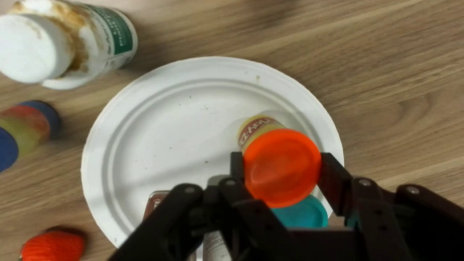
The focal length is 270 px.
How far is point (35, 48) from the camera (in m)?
0.104
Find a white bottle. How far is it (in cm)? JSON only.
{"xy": [70, 41], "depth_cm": 11.7}
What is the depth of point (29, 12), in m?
0.116
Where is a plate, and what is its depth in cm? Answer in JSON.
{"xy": [161, 142], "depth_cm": 22.6}
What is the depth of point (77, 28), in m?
0.120
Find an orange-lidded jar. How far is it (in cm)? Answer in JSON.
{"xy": [281, 152], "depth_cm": 15.6}
